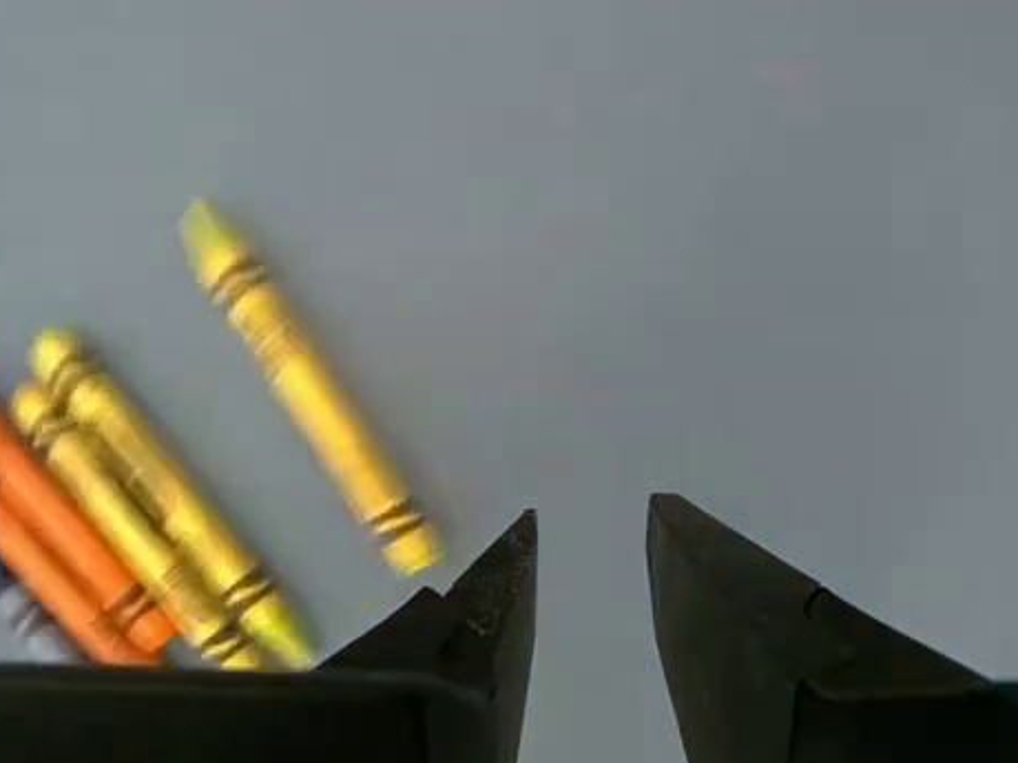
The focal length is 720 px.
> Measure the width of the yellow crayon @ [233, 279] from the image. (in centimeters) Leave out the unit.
1
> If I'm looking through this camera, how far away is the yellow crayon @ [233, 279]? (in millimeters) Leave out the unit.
158
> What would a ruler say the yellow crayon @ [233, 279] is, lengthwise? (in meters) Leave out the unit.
0.10
